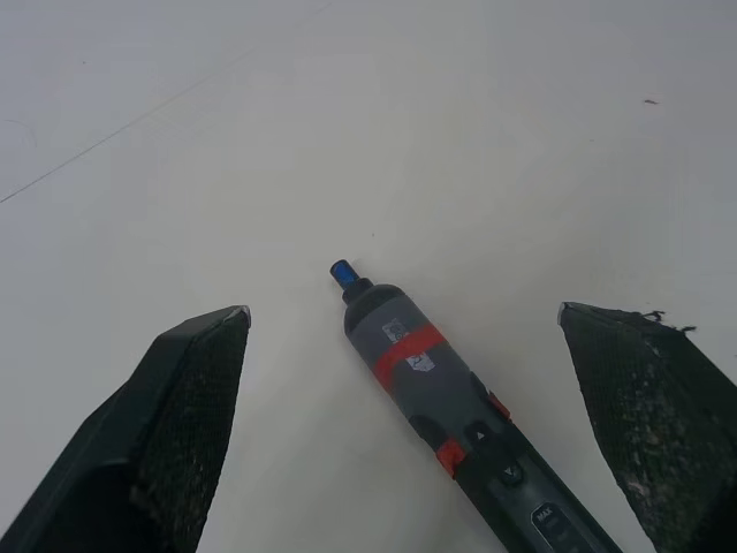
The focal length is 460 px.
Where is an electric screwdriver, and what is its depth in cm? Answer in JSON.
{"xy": [518, 494], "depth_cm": 14.6}
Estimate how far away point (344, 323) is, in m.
0.189
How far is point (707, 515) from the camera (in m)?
0.060
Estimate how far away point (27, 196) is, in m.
0.288
